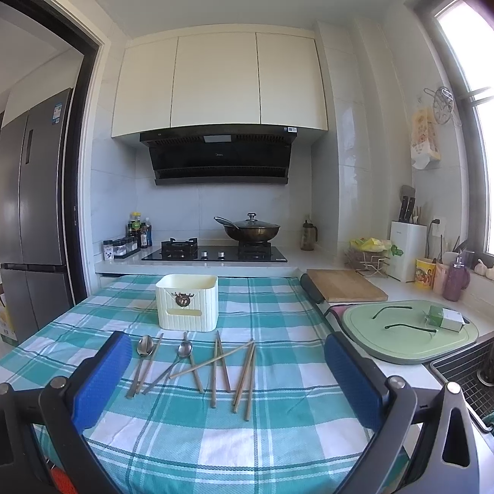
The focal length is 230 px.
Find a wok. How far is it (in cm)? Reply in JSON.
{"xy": [249, 230], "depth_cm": 118.5}
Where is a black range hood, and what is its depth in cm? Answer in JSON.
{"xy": [225, 153], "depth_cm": 130.4}
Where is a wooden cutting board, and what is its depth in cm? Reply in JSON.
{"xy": [339, 285], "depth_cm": 71.6}
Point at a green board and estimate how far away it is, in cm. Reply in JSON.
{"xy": [398, 344], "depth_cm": 35.9}
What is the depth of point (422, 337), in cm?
35.5
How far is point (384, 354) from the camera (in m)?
0.34
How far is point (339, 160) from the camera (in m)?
0.98
